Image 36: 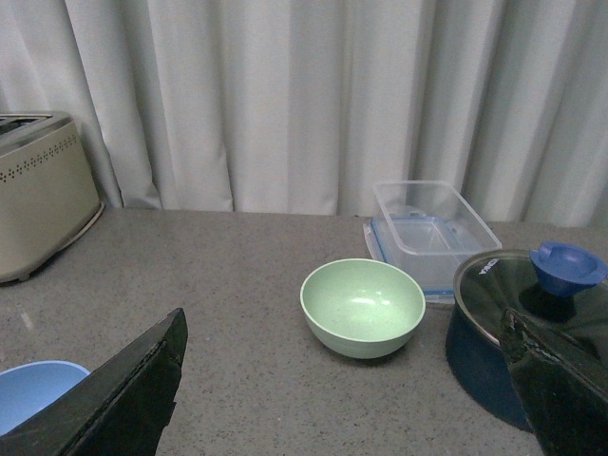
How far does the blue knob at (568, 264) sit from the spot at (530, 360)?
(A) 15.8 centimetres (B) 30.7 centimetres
(B)
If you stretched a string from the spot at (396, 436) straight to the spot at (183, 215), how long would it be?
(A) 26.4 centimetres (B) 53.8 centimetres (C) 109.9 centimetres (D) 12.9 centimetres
(B)
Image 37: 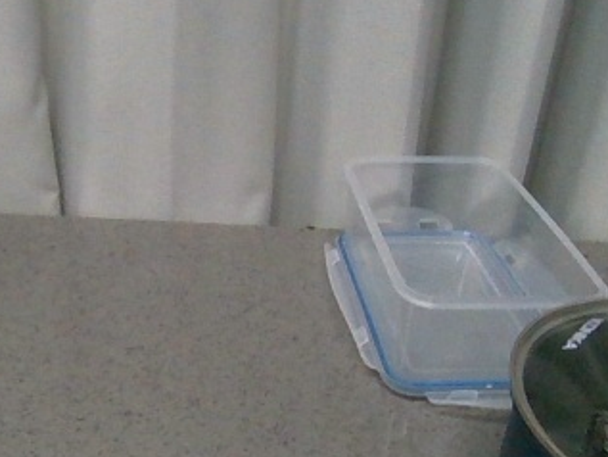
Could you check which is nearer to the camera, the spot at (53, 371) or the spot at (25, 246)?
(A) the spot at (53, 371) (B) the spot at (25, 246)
(A)
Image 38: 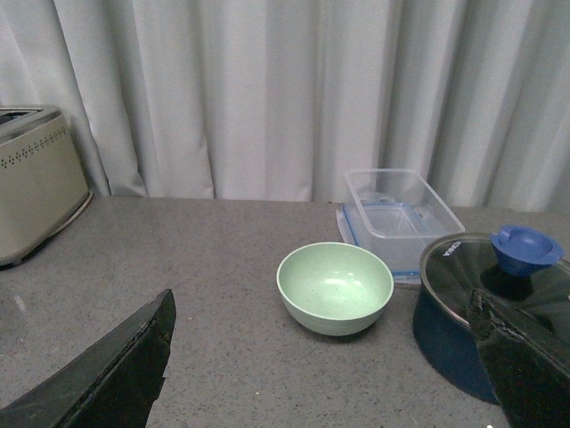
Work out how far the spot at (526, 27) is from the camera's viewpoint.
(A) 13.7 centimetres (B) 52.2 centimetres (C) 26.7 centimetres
(B)
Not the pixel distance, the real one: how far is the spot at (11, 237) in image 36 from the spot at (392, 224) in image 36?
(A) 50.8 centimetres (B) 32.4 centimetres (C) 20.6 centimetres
(A)
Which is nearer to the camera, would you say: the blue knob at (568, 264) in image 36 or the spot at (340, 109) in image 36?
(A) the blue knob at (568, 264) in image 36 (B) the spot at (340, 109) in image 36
(A)
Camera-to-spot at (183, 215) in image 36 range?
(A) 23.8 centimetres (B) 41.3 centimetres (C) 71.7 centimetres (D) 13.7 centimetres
(C)
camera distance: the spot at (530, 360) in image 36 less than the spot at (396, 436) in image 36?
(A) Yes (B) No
(A)
